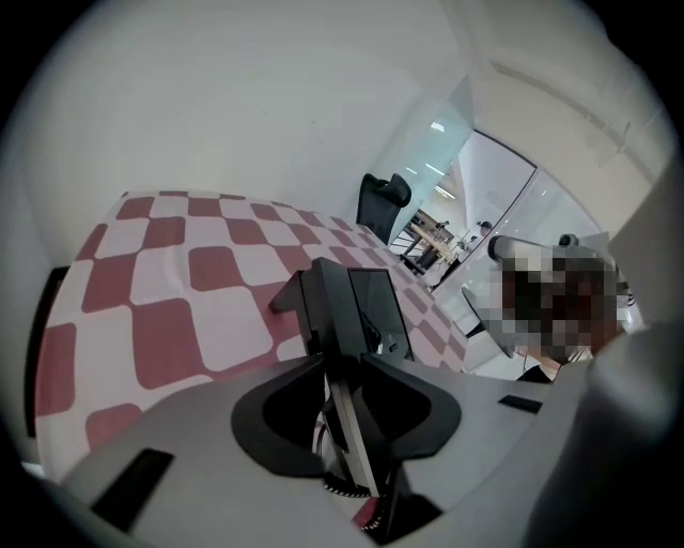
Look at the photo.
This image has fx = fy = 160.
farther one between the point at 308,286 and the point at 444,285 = point at 444,285
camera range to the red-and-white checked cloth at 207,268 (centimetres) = 17.8
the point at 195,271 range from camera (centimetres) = 16.4
